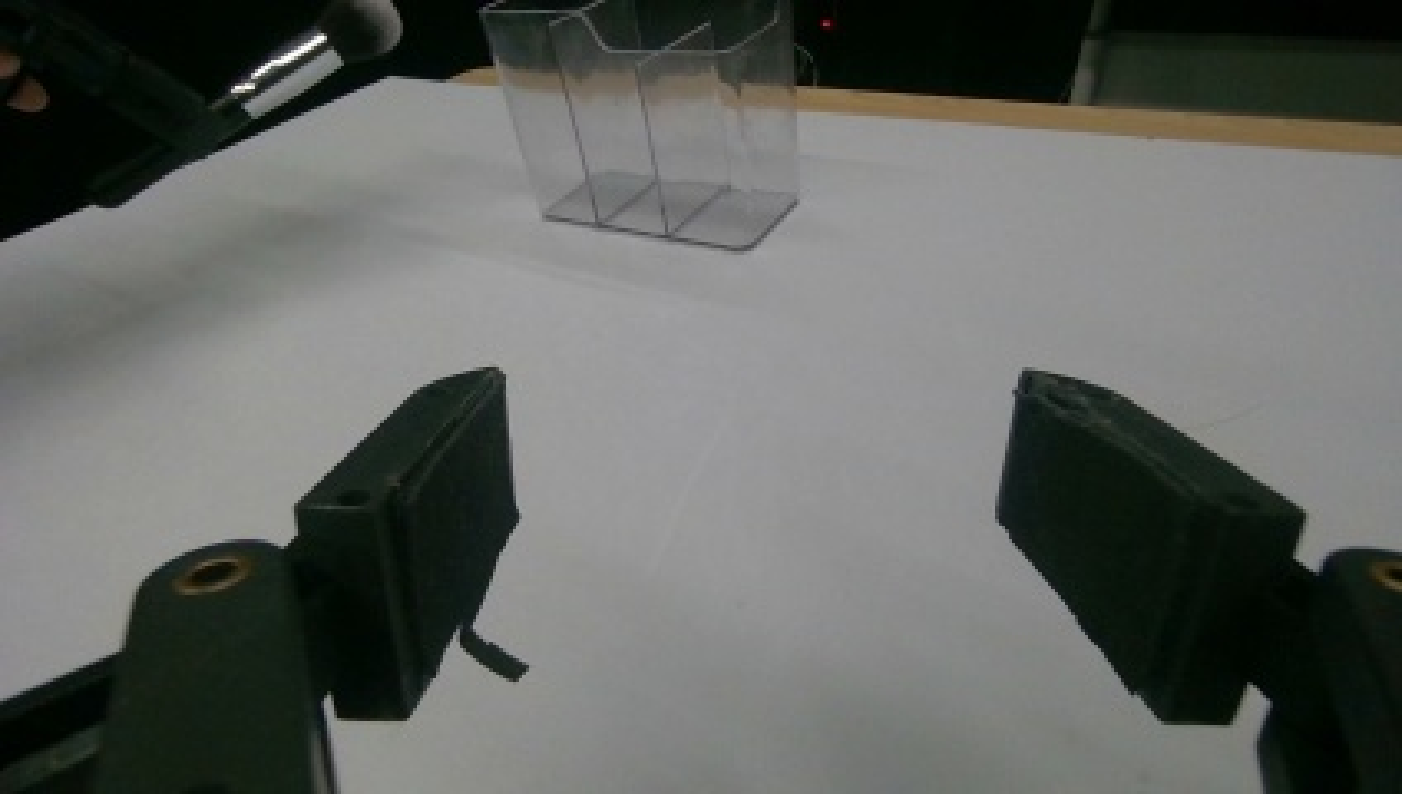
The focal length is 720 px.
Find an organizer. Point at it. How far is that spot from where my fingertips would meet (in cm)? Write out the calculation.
Where the fingertips would meet: pixel (756, 438), depth ≈ 11.2 cm
Organizer: pixel (662, 124), depth ≈ 29.9 cm
Forward = object depth − fingertip depth = 29.9 − 11.2 = 18.7 cm
Right of the fingertips ≈ -2.4 cm
Down from the fingertips ≈ -12.0 cm
Straight-line distance = √(forward² + right² + down²) = √(18.7² + (-2.4)² + (-12.0)²) = 22.3 cm
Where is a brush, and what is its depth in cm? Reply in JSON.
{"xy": [305, 57], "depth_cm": 33.8}
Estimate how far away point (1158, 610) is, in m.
0.073
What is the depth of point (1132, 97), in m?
1.411
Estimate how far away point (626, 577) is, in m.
0.199
